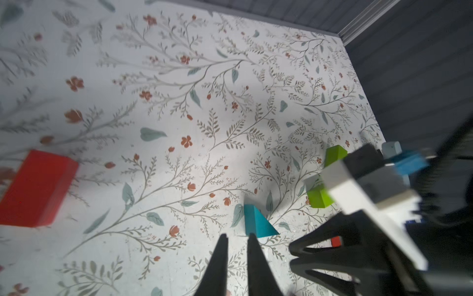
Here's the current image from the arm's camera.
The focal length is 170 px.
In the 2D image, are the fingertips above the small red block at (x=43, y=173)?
No.
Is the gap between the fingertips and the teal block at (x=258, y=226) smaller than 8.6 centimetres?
No.
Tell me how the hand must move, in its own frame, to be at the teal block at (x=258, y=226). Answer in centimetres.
Move the gripper 3.0 centimetres right, 10.1 centimetres down and 9.2 centimetres forward.
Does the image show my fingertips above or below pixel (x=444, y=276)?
The fingertips appear above pixel (x=444, y=276) in the image.
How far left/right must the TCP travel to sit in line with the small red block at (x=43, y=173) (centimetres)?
Should be 17.1 centimetres left.
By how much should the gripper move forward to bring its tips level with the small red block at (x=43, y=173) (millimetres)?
Something like 59 millimetres.
